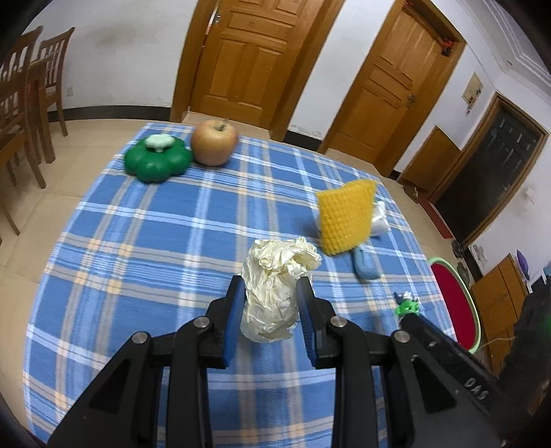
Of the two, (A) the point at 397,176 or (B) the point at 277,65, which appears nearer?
(B) the point at 277,65

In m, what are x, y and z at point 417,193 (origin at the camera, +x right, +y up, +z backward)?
(1.895, 0.445, -2.283)

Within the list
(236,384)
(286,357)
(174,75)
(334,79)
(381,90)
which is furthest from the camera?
(381,90)

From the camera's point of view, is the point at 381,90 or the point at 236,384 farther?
the point at 381,90

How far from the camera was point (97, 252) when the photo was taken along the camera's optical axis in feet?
0.483

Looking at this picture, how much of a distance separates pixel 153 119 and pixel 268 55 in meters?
1.093

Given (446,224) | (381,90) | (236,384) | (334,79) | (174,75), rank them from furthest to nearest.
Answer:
(446,224) → (381,90) → (334,79) → (174,75) → (236,384)

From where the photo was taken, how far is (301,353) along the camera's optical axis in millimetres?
157

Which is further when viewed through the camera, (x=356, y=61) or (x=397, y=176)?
(x=397, y=176)

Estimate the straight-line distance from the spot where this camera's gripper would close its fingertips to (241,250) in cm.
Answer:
8.7

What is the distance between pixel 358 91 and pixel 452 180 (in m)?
1.903

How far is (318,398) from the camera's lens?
0.131 meters

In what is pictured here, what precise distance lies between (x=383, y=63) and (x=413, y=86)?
45.8 centimetres

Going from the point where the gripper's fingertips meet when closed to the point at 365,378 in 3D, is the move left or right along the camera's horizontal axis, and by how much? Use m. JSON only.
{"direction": "right", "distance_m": 0.028}

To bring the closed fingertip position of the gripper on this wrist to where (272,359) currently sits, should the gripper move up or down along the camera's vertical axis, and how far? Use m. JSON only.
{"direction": "down", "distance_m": 0.071}

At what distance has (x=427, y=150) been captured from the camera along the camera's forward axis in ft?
6.090

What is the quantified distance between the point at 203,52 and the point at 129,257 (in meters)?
1.899

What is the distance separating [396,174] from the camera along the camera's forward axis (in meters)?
2.177

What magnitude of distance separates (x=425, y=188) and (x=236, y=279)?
3088 millimetres

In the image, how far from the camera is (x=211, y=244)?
0.203 metres

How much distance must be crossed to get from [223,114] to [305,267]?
6.436 feet

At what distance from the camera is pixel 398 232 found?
1.139 ft

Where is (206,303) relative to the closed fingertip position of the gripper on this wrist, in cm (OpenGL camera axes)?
(-5.5, -2.8, -3.2)

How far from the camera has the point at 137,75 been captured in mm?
1054

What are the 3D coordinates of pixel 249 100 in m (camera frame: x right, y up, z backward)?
(-0.212, 1.128, -1.628)

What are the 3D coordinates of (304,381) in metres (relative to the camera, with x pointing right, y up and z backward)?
(0.026, -0.127, -0.139)

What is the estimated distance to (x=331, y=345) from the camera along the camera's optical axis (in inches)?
2.66
